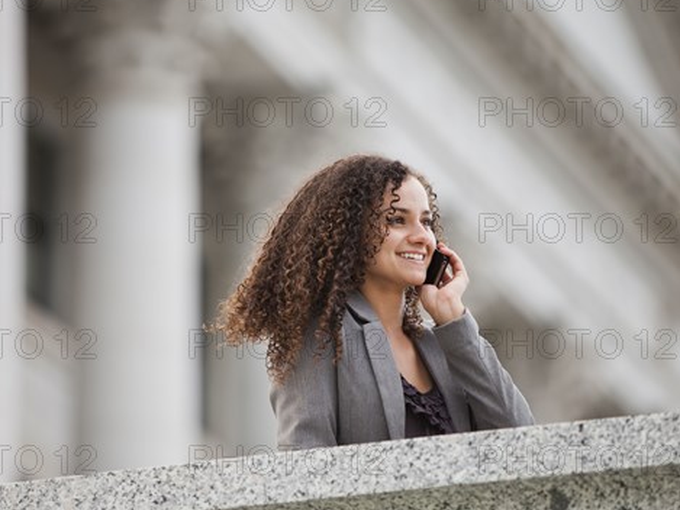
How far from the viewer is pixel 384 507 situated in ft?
38.1

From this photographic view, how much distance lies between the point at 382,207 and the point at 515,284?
60730 mm

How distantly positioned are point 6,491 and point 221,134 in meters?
43.7

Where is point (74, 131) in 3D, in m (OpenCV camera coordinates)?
(-2.88, -1.35, 48.59)

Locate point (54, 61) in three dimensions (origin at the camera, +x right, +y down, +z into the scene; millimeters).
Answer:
(-3252, -2204, 50909)

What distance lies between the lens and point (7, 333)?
3353 centimetres

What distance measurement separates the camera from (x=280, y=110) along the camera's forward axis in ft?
178

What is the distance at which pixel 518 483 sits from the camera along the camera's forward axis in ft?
37.1

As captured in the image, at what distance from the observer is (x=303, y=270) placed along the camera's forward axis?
567 inches

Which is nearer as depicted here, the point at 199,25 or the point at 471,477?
the point at 471,477

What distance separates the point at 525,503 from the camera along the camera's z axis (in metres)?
11.4

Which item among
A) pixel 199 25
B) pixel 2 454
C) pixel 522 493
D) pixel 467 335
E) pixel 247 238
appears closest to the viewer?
pixel 522 493

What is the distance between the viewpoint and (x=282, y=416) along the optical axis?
1378cm

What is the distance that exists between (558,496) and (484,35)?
211 feet

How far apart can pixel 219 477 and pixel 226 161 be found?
44399 millimetres

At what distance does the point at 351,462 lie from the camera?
460 inches

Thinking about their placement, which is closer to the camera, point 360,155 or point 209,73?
point 360,155

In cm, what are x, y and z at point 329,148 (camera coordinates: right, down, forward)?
(-12, -131, 5482)

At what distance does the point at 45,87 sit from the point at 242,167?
449 cm

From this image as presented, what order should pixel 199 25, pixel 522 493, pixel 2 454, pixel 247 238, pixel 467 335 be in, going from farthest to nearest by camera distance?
pixel 247 238 > pixel 199 25 > pixel 2 454 > pixel 467 335 > pixel 522 493

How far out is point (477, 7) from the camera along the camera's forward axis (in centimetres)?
7269

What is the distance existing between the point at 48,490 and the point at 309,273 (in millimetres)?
2441

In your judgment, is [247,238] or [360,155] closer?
[360,155]
